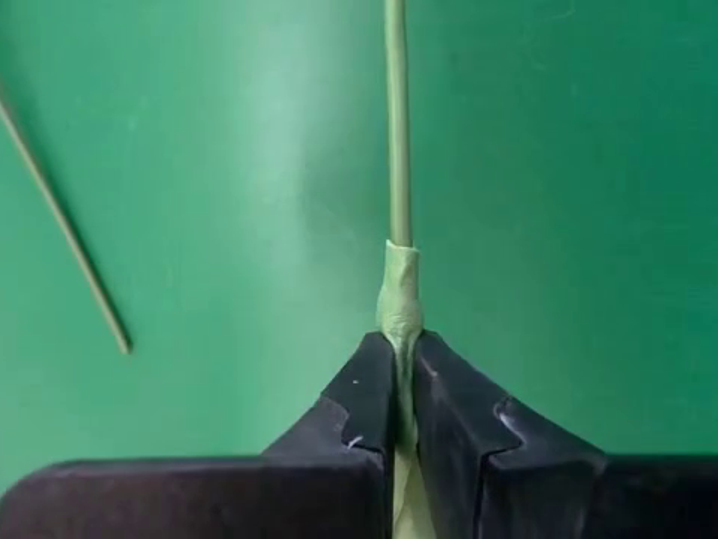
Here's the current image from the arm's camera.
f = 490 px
Seen from the camera, point <220, 264> lies at a depth of 27.0cm.
Seen from the camera, point <20, 292> lies at a depth of 28.0cm.
Seen from the camera, point <479, 404> lies at a depth of 7.1cm.
Seen from the camera, point <715, 175> lies at a depth of 24.5cm.
Seen from the camera, point <68, 26> lies at a depth of 23.7cm.
Seen from the camera, point <527, 192> lies at a depth of 25.2cm.
Seen from the camera, point <148, 449> lies at a depth of 30.9cm.
